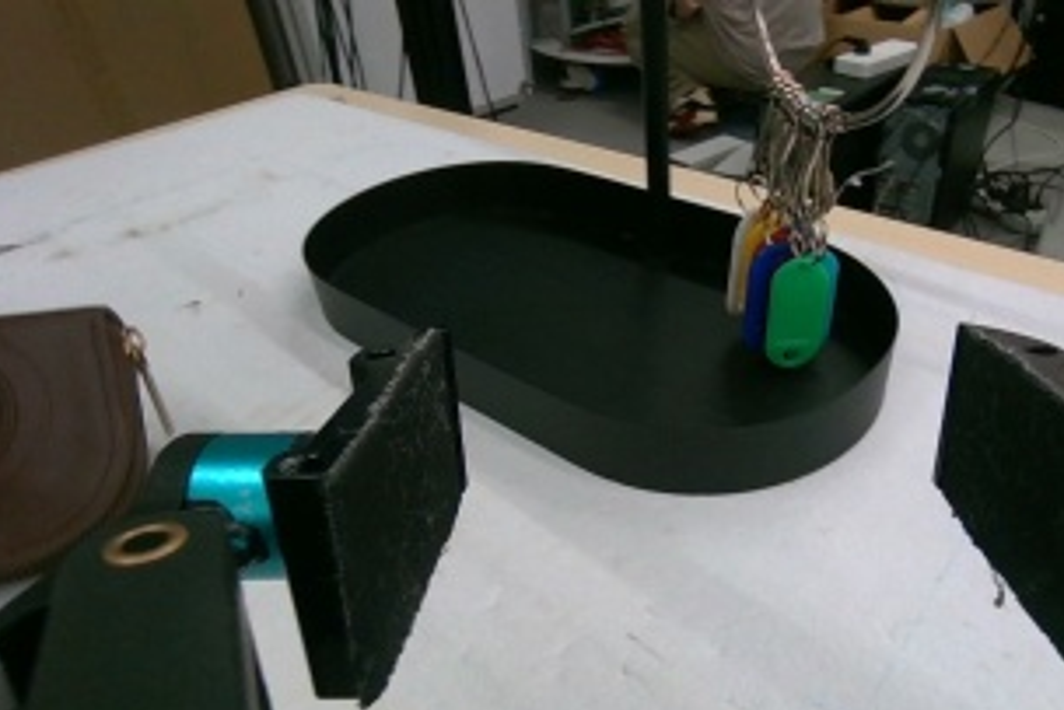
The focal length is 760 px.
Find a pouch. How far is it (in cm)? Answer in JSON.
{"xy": [5, 435], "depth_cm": 24.0}
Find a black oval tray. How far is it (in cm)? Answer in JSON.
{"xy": [477, 246], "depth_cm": 41.8}
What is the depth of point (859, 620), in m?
0.22
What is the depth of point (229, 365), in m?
0.34
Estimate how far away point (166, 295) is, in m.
0.40
